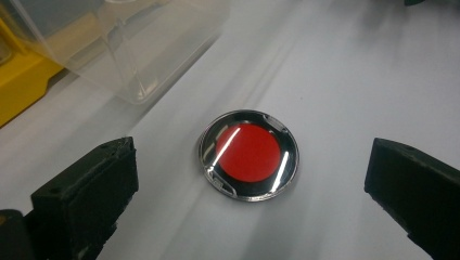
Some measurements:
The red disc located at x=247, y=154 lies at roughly 15 cm from the camera.
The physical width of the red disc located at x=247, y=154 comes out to 4 cm.
